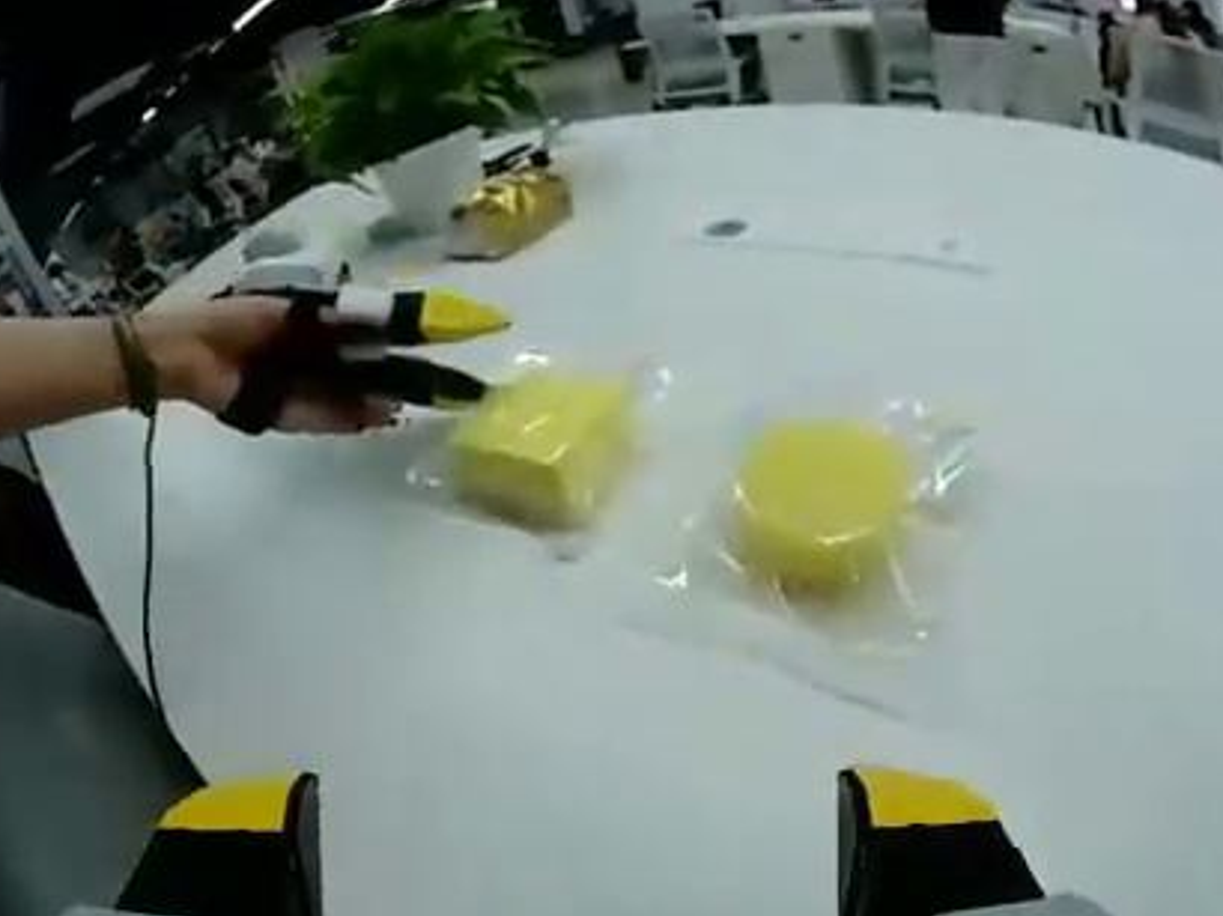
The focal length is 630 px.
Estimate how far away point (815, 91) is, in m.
2.42
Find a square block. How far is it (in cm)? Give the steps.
Location: (544, 446)
Endpoints: (451, 450), (633, 450)
Span in pixels = 633 - 451 = 182 px
Real span: about 10.2 cm
Distance = focal length * real span / span in pixels = 630 * 10.2 / 182 = 35.3 cm
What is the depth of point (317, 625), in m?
0.34
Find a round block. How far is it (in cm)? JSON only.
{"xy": [824, 502], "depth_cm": 24.9}
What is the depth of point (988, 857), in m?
0.07
